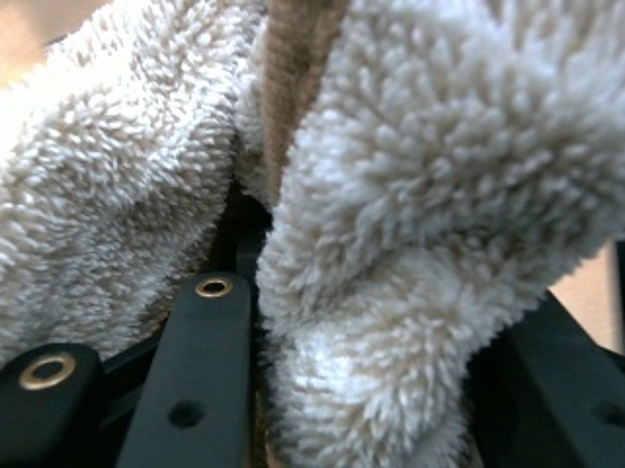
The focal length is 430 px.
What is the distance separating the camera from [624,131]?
0.147ft

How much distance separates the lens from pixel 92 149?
6.8 centimetres

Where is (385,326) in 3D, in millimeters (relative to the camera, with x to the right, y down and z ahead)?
(10, 13, 61)

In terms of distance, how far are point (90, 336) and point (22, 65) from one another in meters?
0.22

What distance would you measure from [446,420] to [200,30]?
0.08m

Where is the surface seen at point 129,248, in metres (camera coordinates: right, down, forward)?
(-0.034, 0.003, 0.078)

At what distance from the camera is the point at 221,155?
8.0cm

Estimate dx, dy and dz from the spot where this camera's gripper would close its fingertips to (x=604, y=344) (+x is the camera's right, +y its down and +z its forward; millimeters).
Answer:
(78, 31, 15)

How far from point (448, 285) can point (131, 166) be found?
0.06 meters

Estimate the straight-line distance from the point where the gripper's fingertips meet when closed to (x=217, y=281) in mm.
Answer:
43

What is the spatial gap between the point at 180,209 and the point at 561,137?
0.209ft

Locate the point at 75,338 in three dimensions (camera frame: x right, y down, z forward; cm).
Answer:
(-4.2, 1.8, 7.4)

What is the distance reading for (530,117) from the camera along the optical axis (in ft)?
0.15

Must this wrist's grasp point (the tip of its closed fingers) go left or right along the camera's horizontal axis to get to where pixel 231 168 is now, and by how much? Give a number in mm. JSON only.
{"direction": "left", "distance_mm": 25}

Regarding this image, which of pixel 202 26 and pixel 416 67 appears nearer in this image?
pixel 416 67

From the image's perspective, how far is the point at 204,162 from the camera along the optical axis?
79 mm

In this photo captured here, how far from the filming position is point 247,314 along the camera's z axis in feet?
0.23

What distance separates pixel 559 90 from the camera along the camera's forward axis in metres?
0.04

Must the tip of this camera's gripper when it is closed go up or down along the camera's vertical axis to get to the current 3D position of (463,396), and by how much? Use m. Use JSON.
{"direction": "down", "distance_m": 0.025}

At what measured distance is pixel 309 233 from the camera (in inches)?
2.40

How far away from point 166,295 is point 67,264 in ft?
0.07

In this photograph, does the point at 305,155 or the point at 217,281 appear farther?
the point at 217,281

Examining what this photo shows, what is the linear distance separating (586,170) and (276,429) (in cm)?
5.6

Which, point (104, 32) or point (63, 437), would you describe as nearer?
point (63, 437)

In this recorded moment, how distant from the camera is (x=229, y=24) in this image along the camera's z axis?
3.01 inches
